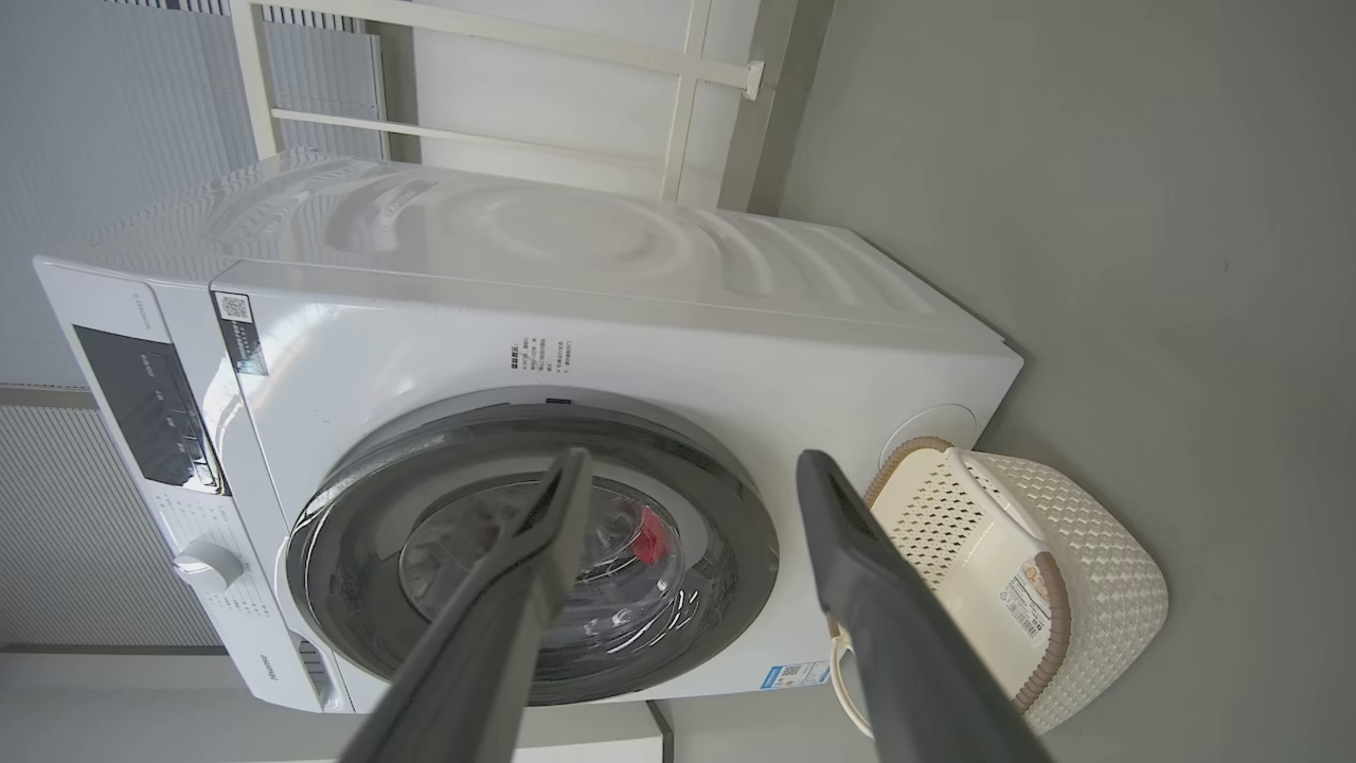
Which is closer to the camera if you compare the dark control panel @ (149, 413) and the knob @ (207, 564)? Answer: The dark control panel
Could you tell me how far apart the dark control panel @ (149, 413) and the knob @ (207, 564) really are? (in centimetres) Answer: 16.1 cm
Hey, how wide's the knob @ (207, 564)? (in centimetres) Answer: 5.2 cm
